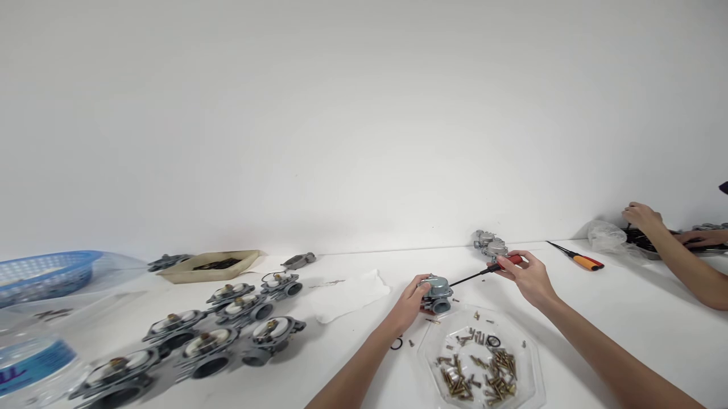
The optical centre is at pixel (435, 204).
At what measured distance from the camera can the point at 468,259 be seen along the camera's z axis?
59.9cm

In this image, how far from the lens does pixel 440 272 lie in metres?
0.535

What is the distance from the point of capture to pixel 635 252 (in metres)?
0.610

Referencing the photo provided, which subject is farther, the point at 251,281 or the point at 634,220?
the point at 634,220

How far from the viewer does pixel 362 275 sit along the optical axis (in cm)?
53.0

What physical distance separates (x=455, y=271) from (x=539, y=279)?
0.255 metres

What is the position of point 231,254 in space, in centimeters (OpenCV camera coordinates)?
(-72.6, 23.5, 64.5)

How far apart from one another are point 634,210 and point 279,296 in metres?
1.084

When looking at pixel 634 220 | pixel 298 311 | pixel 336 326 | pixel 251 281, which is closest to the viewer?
pixel 336 326

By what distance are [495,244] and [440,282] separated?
9.94 inches

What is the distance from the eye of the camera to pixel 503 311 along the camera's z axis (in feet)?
1.301

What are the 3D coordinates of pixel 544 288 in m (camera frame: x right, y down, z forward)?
(0.198, 0.199, 0.325)

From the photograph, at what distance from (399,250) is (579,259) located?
620 mm

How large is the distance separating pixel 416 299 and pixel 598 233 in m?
0.744

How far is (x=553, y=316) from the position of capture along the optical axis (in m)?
0.309

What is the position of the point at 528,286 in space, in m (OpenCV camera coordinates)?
(0.174, 0.200, 0.336)

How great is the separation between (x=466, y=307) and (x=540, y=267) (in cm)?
20.2

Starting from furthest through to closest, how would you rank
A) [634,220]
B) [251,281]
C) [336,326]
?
1. [634,220]
2. [251,281]
3. [336,326]

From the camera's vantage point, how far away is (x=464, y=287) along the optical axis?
470mm

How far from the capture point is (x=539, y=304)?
1.066ft

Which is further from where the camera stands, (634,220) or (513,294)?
(634,220)

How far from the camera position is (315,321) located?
37.7 centimetres

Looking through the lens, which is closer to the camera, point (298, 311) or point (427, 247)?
point (298, 311)
